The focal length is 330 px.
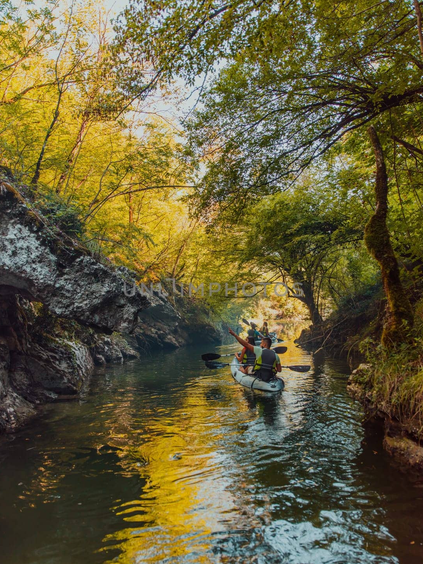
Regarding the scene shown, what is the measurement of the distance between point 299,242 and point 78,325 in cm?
863

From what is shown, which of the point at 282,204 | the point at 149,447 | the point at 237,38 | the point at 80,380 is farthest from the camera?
the point at 282,204

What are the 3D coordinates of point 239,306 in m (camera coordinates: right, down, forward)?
(2.66, 2.35, 31.24)

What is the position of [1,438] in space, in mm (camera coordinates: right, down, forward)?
(-3508, 2615, 5431)

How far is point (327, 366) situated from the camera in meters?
11.8

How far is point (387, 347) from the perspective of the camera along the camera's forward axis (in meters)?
5.11

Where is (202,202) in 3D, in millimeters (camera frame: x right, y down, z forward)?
(-202, -1886, 7788)

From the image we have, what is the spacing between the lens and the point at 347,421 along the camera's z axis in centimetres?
576

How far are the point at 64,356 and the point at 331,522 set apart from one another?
7.96m

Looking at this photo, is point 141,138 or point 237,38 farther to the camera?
point 141,138

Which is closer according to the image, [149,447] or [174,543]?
[174,543]

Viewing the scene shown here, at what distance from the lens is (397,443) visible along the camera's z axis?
165 inches

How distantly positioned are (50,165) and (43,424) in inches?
264

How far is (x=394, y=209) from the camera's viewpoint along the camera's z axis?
29.9ft

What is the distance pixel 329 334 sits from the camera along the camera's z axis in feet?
42.6

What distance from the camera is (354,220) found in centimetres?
937

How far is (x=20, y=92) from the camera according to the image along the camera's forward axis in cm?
908

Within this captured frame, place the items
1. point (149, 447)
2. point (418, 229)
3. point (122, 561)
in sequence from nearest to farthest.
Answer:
point (122, 561), point (149, 447), point (418, 229)

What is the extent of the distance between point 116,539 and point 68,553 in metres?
0.40

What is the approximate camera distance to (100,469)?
14.2 ft

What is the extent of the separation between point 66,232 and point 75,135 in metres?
3.86

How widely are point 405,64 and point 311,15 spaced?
4.88ft

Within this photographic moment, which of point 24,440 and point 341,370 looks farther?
point 341,370
